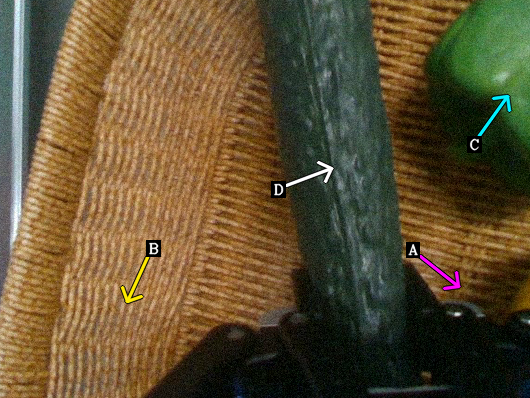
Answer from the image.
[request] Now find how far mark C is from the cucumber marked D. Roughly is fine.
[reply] 6 centimeters.
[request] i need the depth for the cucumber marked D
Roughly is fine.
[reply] 15 centimeters.
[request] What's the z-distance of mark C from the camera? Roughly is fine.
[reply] 17 centimeters.
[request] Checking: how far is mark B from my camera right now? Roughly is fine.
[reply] 25 centimeters.
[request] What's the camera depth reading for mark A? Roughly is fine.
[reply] 23 centimeters.
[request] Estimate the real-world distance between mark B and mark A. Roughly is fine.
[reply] 14 centimeters.
